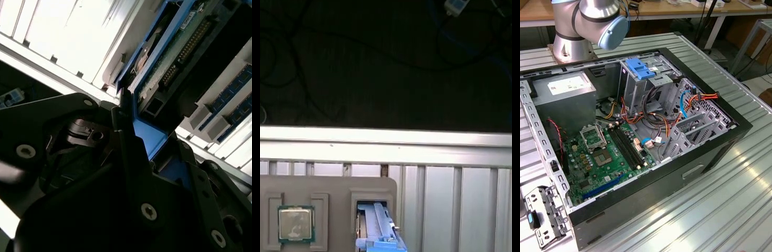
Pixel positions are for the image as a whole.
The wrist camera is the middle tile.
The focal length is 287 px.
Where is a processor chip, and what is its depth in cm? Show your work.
Position in the image: (296, 223)
Opposite edges: (295, 205), (296, 242)
Span in pixels = sqrt((296 - 295)^2 + (242 - 205)^2) = 37 px
Real span ≈ 3.7 cm
Depth = focal length * real span / span in pixels = 287 * 3.7 / 37 = 28.7 cm
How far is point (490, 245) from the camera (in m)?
0.310
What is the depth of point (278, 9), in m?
1.122
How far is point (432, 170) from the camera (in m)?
0.308
